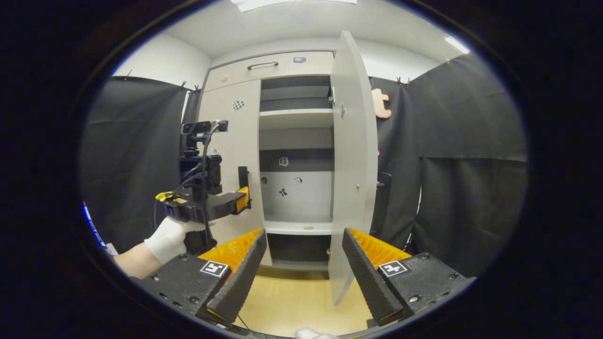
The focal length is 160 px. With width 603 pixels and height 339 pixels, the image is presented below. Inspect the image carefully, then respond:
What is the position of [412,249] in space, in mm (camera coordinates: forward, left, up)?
(954, -1033, -814)

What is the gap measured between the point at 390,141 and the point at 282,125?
82.5cm

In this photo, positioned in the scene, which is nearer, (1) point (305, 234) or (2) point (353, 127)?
(2) point (353, 127)

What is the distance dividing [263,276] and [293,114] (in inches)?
33.73

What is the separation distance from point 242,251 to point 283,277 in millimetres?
736

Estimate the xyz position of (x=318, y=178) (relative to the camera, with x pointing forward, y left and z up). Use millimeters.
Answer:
(812, -88, -34)

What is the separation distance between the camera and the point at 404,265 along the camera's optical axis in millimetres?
60

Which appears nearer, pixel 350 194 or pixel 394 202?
pixel 350 194

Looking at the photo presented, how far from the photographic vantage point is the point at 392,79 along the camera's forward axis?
94.5 centimetres

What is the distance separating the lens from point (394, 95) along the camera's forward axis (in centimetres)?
94.0

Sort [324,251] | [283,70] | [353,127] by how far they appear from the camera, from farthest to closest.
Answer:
[324,251] > [283,70] > [353,127]

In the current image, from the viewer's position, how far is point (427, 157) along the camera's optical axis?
859 mm

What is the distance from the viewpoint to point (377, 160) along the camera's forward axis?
0.616 ft

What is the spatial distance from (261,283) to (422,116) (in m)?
1.664

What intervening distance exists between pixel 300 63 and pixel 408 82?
119.3 cm

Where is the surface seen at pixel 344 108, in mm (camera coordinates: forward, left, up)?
(294, -92, 162)

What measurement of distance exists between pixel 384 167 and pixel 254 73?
1.042 meters

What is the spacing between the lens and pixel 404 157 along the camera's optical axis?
3.183 feet

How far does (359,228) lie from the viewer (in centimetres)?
21.2

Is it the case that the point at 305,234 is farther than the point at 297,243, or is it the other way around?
the point at 297,243

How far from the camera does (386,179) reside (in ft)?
0.704

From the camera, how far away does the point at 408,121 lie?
945 mm

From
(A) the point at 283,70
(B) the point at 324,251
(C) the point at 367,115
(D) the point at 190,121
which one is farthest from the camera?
(D) the point at 190,121
